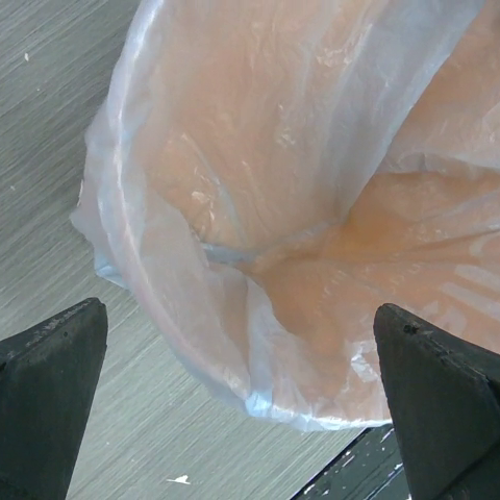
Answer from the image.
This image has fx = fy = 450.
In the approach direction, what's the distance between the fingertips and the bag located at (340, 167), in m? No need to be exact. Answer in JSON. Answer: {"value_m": 0.20}
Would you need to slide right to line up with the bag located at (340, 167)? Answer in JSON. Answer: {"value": true}
